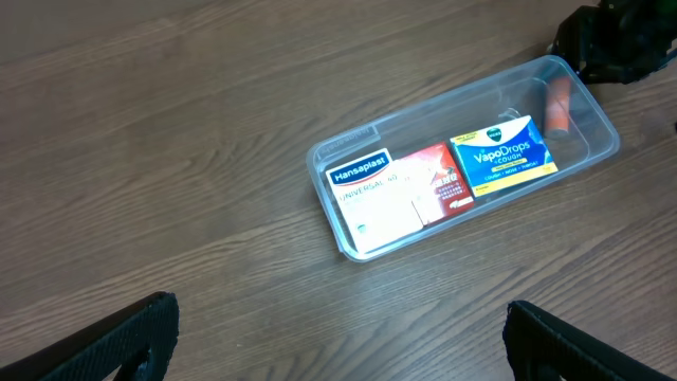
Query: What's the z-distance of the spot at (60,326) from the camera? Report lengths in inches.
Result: 16.0 inches
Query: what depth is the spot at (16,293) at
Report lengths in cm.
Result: 41.8 centimeters
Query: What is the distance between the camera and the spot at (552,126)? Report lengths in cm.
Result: 42.9 centimeters
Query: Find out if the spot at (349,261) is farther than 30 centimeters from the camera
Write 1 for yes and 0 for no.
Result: 1
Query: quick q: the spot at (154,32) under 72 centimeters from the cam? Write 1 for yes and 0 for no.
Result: 1
